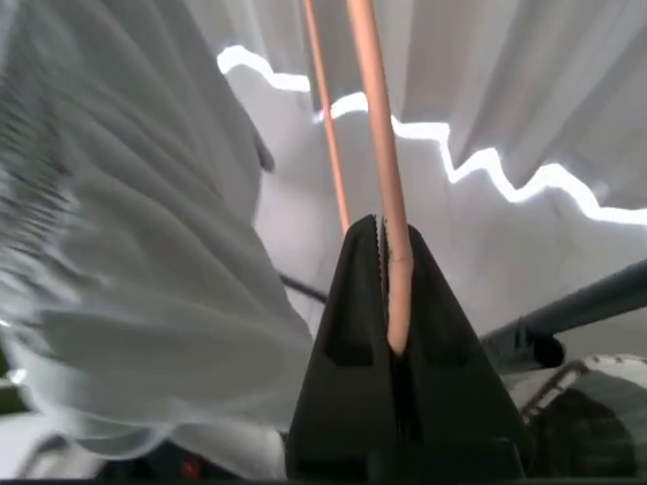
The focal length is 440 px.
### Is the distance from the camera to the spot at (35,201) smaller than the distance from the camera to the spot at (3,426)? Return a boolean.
true

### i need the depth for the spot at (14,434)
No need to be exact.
42in

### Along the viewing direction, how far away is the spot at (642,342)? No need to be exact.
41in

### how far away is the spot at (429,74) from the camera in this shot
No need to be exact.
41in

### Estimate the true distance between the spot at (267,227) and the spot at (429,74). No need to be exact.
22in

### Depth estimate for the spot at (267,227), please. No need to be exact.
47in

